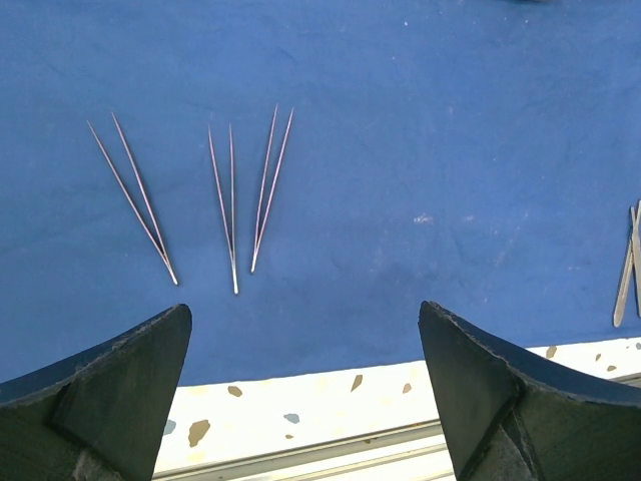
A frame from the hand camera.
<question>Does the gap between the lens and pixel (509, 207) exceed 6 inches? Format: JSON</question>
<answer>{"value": true}</answer>
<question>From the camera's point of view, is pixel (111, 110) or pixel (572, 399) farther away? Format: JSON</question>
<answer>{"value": "pixel (111, 110)"}</answer>
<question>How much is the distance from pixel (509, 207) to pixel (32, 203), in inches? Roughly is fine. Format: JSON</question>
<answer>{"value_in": 15}</answer>
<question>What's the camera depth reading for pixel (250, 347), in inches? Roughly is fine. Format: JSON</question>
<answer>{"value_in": 13}</answer>
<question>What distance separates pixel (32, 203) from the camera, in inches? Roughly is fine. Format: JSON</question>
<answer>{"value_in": 11}</answer>
